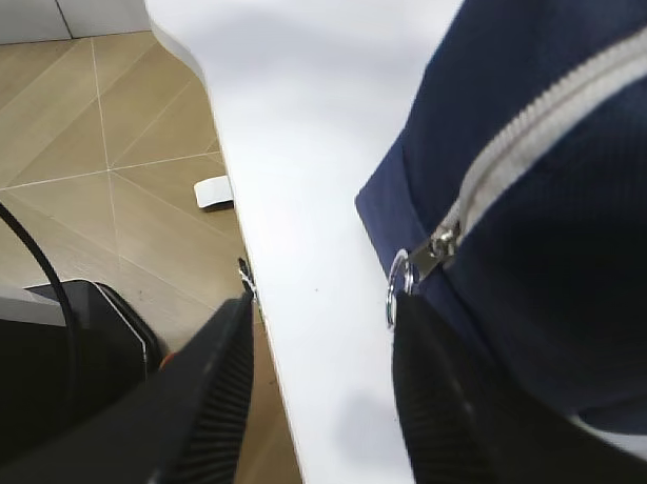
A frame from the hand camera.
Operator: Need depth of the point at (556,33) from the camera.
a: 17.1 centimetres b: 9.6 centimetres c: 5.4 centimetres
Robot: b
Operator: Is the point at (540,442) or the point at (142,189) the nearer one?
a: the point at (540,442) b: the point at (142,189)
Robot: a
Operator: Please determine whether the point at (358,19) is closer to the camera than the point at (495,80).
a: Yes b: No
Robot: b
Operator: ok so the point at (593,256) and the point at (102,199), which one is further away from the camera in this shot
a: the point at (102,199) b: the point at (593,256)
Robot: a
